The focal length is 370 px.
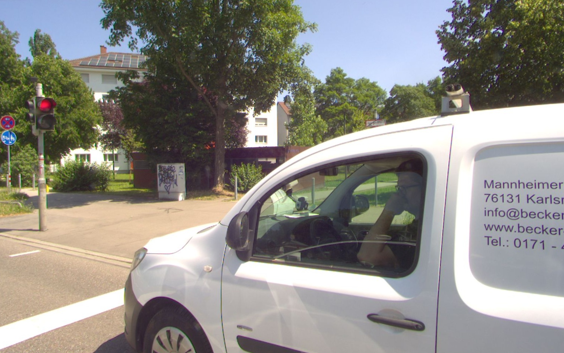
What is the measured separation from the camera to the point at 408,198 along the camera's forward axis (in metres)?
1.88

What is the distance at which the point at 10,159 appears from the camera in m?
29.3

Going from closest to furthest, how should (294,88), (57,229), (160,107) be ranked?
(57,229)
(160,107)
(294,88)

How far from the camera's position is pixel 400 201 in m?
1.87

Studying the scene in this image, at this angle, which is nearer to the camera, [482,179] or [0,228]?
[482,179]

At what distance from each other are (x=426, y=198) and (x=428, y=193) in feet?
0.56

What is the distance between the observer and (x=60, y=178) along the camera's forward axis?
743 inches

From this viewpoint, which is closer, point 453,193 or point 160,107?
point 453,193

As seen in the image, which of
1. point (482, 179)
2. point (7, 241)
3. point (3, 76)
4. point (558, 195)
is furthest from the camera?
point (3, 76)

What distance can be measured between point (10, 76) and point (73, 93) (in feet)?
30.9

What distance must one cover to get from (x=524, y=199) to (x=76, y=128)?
32112mm

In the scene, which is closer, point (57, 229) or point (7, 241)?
point (7, 241)

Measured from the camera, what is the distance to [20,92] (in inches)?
1194

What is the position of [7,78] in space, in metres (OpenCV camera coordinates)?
(-25.58, -8.75, 32.71)

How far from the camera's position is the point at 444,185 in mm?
1587

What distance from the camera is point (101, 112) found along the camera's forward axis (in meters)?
30.2

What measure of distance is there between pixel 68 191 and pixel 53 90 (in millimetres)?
12541

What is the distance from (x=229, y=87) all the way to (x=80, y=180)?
1008cm

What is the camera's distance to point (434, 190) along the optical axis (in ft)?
5.66

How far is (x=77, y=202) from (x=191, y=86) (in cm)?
646

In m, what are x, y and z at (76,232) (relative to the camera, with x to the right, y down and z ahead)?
(-4.67, 1.22, 8.15)

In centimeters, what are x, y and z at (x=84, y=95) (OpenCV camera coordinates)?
(-1621, -635, 2926)

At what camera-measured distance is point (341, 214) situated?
348 centimetres
